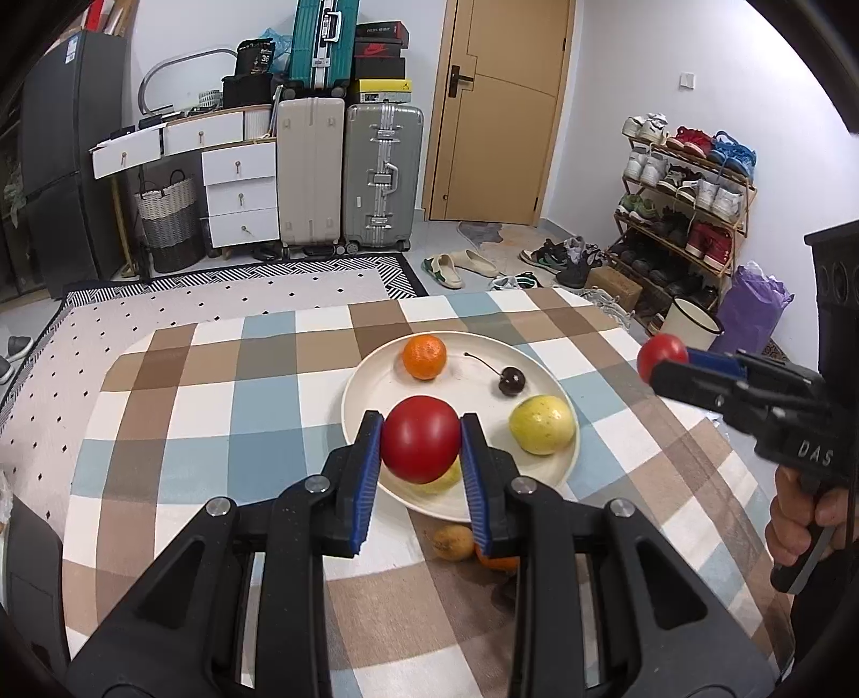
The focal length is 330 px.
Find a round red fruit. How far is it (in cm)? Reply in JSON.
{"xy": [420, 447], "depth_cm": 10.5}
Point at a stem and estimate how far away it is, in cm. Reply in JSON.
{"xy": [511, 380], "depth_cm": 29.6}
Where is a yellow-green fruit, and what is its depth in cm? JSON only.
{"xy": [543, 424], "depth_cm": 22.8}
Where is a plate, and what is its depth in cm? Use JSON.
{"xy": [376, 384], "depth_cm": 29.3}
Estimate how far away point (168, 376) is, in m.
0.270
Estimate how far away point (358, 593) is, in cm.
15.7
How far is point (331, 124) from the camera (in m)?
1.156
